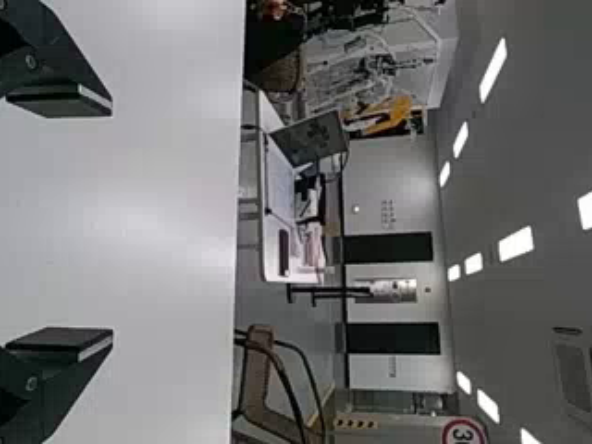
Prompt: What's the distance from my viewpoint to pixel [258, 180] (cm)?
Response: 117 centimetres.

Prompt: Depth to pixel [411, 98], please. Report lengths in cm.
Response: 618 centimetres.

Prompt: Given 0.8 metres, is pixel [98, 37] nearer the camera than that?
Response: Yes.

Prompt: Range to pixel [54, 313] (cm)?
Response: 30 centimetres.

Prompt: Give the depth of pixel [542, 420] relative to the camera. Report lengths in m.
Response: 4.33 metres.

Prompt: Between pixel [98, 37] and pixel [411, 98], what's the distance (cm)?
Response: 638 centimetres.

